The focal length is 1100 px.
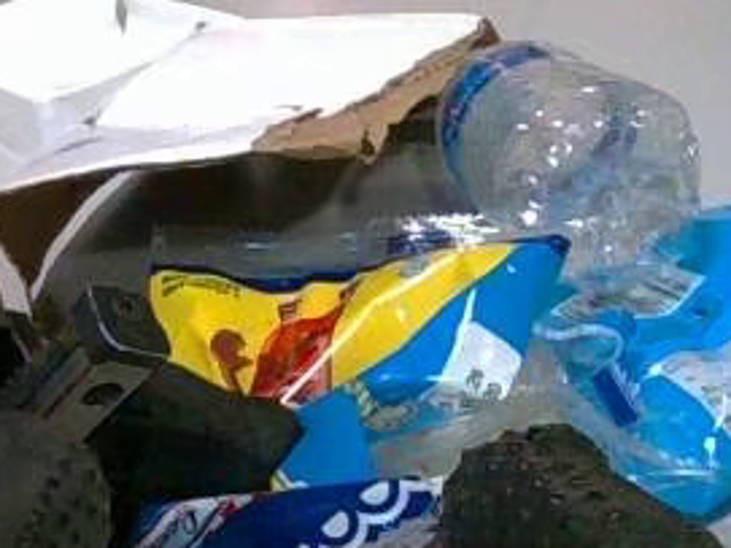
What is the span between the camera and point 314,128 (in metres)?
0.259

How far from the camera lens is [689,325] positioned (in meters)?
0.248

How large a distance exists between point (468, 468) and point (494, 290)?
13.4 cm

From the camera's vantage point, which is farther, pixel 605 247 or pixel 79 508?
pixel 605 247

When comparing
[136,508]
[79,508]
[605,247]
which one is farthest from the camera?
[605,247]

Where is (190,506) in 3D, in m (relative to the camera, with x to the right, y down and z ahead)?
(-0.028, 0.037, 0.171)

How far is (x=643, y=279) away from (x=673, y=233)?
1.6 centimetres

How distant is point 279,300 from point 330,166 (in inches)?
1.83

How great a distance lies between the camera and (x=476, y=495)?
0.319 ft

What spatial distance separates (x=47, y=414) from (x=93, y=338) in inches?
0.54

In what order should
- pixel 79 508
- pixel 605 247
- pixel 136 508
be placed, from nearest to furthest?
1. pixel 79 508
2. pixel 136 508
3. pixel 605 247

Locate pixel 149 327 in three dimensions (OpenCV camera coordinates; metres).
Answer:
(-0.035, 0.009, 0.175)

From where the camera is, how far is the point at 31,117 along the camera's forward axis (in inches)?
16.19

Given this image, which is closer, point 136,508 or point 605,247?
point 136,508

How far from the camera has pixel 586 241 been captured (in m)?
0.264

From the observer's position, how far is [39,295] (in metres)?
0.248

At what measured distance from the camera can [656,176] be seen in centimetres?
27.0

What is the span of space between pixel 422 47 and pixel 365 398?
0.171 meters

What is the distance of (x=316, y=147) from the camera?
0.246m

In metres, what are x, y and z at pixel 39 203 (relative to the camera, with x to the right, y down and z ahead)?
(-0.077, -0.017, 0.252)

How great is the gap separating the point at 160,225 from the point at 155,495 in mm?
95

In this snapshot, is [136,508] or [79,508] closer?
[79,508]

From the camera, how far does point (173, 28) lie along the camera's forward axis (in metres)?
0.487
